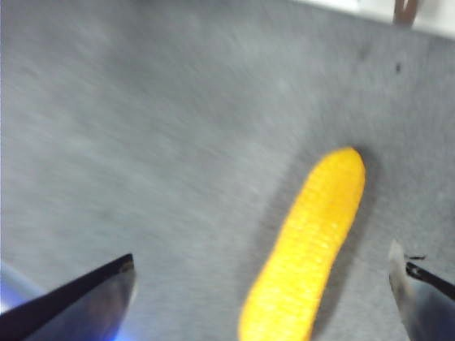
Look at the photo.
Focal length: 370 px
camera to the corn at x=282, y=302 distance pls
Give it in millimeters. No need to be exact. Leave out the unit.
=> 203
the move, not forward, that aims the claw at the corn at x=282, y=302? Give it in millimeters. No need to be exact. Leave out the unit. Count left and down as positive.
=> (-9, 57)
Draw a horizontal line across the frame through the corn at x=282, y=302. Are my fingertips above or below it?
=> above
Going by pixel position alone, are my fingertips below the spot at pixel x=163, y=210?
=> yes
